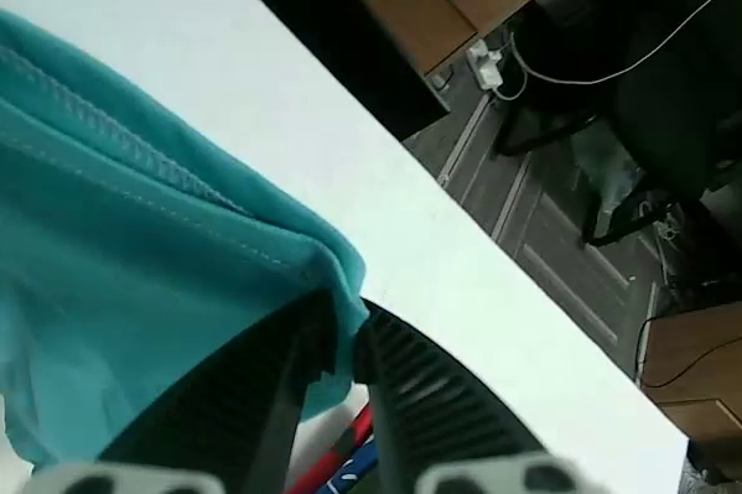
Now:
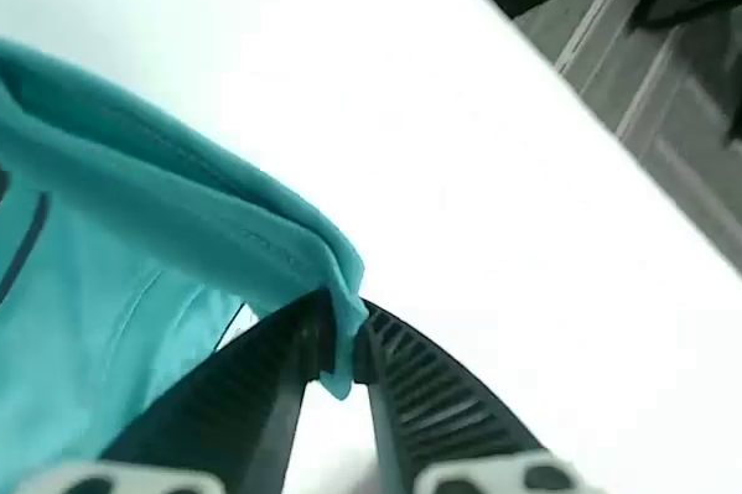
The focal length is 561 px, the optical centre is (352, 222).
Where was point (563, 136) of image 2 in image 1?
[430, 200]
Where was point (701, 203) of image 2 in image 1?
[567, 297]
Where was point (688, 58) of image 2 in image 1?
[541, 178]
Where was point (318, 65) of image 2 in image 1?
[260, 143]
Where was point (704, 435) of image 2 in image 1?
[553, 423]
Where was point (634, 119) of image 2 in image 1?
[504, 229]
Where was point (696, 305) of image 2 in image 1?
[536, 324]
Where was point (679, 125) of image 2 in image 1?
[541, 232]
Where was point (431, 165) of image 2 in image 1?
[340, 214]
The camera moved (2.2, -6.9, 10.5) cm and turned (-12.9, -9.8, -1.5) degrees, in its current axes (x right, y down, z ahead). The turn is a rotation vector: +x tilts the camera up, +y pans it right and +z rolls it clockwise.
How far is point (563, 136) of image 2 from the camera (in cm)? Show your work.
Match in image 1: (430, 200)
Lens distortion: small
Corrected for the turn = (430, 200) rotated by (12.9, 9.8, 1.5) degrees = (539, 70)
Disparity in y = 70 - 136 = -66 px
Pixels from centre = 70 - 222 = -152 px
Depth = (focal length · move down - pixels from centre · move ahead) / disparity = (561 · (-6.9) - (-152) · 10.5) / (-66) = (-3870.9 - (-1596)) / (-66) = -2274.9 / (-66) = 34.5 cm
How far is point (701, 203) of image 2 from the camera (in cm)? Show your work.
Match in image 1: (567, 297)
Lens distortion: small
Corrected for the turn = (567, 297) rotated by (12.9, 9.8, 1.5) degrees = (684, 178)
Disparity in y = 178 - 203 = -25 px
Pixels from centre = 178 - 222 = -44 px
Depth = (focal length · move down - pixels from centre · move ahead) / disparity = (561 · (-6.9) - (-44) · 10.5) / (-25) = (-3870.9 - (-462)) / (-25) = -3408.9 / (-25) = 136.4 cm
